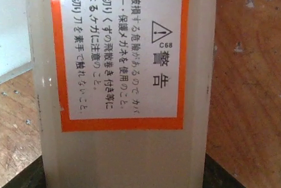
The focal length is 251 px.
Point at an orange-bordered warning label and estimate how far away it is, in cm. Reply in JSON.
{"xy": [120, 52], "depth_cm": 6.1}
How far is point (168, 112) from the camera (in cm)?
6.5
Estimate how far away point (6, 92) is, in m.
0.10
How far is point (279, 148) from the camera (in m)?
0.10
